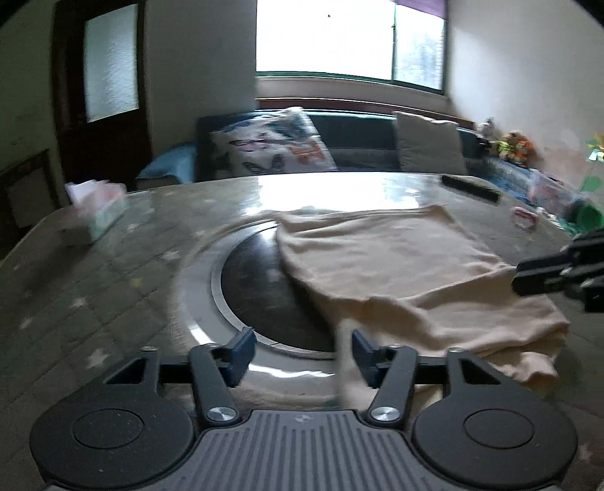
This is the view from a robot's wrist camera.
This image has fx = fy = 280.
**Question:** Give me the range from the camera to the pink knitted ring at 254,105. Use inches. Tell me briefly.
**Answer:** I can't answer that: there isn't a pink knitted ring in the photo.

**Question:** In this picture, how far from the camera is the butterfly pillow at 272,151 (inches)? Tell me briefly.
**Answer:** 56.8 in.

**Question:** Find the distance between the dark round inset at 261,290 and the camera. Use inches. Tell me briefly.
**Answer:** 11.2 in, roughly.

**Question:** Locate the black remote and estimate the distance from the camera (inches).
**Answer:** 470,187, 22.9 in

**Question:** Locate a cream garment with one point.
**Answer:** 400,264

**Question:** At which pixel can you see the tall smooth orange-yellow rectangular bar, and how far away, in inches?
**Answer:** I'd need a view that shows the tall smooth orange-yellow rectangular bar, and this one doesn't.

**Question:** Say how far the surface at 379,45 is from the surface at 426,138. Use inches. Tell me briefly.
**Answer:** About 52.2 in apart.

